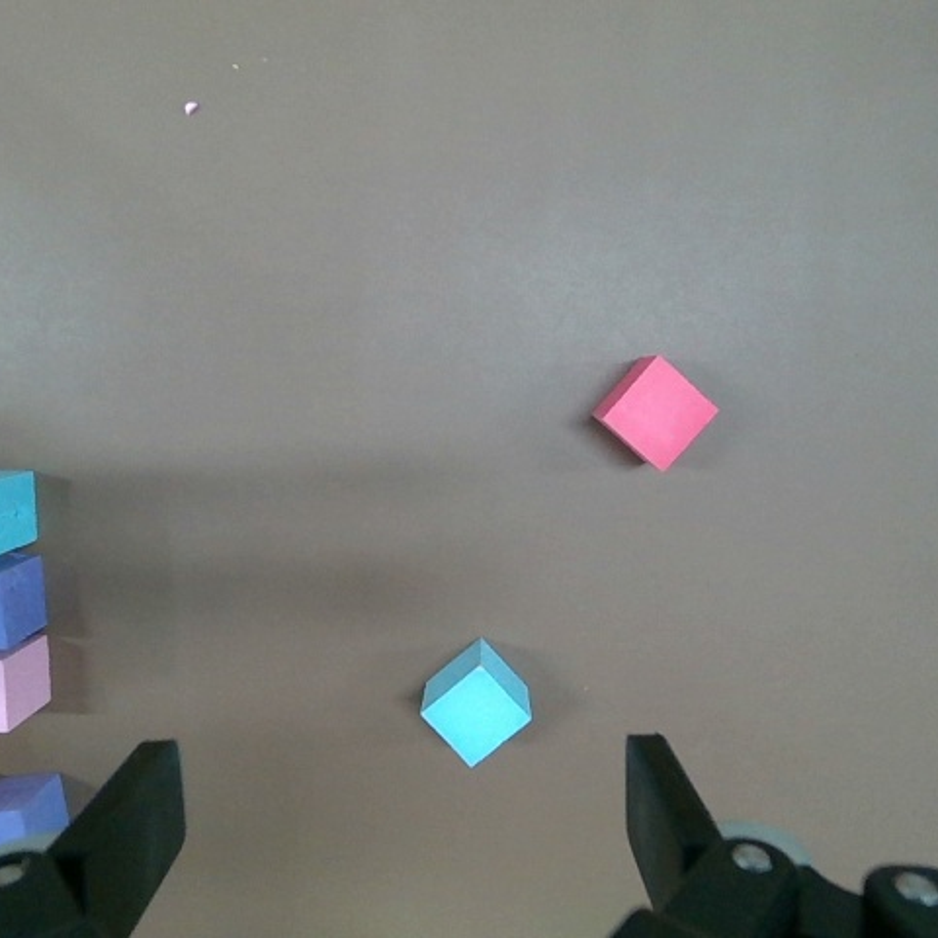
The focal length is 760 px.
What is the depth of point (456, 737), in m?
0.57
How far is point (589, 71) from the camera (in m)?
0.56
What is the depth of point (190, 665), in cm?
63.3
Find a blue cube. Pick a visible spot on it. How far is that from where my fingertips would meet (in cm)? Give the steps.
Where the fingertips would meet: at (406, 747), depth ~ 16.4 cm
Blue cube: at (475, 704), depth ~ 56.7 cm
Forward = object depth - fingertip depth = 56.7 - 16.4 = 40.3 cm
Right of the fingertips ~ 2.6 cm
Down from the fingertips ~ 11.5 cm
Total distance = sqrt(forward**2 + right**2 + down**2) = sqrt(40.3**2 + 2.6**2 + 11.5**2) = 42.0 cm
